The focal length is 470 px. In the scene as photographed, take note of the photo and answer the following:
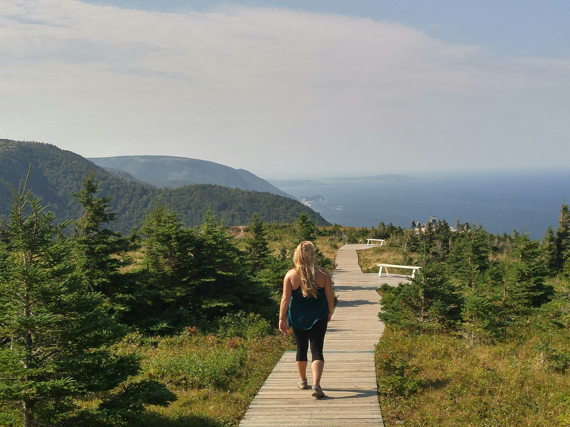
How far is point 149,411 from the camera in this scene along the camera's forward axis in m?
7.87

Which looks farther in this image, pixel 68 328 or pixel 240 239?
pixel 240 239

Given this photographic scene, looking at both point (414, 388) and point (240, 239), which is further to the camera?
point (240, 239)

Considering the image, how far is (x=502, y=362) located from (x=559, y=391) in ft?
6.01

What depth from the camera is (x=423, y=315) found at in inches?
512

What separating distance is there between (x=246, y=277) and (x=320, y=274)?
355 inches

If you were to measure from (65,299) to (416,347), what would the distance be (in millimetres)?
8009

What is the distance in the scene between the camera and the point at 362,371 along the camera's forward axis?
937cm

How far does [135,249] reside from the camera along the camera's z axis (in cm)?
1423

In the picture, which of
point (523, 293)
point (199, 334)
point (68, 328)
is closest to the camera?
point (68, 328)

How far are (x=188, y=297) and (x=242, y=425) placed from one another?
27.7 feet

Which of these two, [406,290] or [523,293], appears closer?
[406,290]

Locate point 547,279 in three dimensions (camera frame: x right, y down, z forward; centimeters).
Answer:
(1438, 367, 2473)

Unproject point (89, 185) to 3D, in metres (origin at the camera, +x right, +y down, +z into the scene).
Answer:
(-5.62, -0.75, 14.20)

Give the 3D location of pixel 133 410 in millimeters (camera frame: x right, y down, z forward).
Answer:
(-2123, 2788, 6602)

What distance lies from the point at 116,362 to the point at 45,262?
1.73 meters

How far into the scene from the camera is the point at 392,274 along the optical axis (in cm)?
2570

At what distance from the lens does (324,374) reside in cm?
923

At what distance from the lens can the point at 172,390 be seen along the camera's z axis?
911 centimetres

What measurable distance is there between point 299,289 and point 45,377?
3.81m

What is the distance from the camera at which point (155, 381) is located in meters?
7.94

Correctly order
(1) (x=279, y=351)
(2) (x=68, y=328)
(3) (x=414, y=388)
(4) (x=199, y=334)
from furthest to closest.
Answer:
(4) (x=199, y=334) > (1) (x=279, y=351) > (3) (x=414, y=388) > (2) (x=68, y=328)

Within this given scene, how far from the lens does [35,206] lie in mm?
7022
